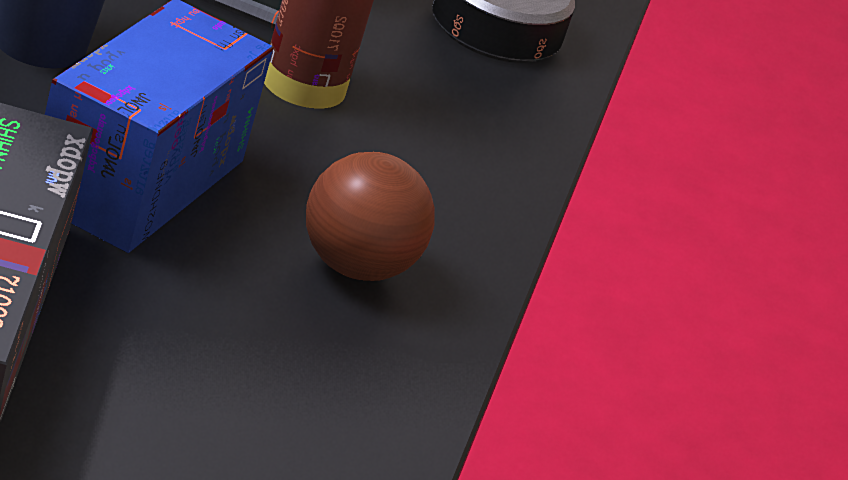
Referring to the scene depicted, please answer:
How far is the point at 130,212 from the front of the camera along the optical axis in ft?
4.100

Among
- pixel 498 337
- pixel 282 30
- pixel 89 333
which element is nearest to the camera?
pixel 89 333

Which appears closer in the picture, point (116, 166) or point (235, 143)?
point (116, 166)

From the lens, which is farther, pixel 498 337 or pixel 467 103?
pixel 467 103

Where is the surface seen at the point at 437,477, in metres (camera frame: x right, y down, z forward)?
(0.006, 0.113, 1.182)

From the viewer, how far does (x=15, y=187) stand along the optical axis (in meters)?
1.172

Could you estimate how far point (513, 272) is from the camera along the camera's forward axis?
1.343 metres

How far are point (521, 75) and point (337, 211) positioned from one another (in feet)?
0.970

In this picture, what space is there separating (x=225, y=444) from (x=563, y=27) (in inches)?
18.63

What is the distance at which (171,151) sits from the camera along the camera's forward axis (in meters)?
1.250

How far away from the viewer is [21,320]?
1092mm

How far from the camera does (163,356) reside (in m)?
1.202

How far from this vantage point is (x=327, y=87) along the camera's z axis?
4.659 ft

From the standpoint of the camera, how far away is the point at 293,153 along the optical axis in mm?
1381

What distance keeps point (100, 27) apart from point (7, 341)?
395 millimetres

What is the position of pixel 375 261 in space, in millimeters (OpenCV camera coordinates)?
(-25, 11, 1264)

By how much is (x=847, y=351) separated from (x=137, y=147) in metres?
1.771
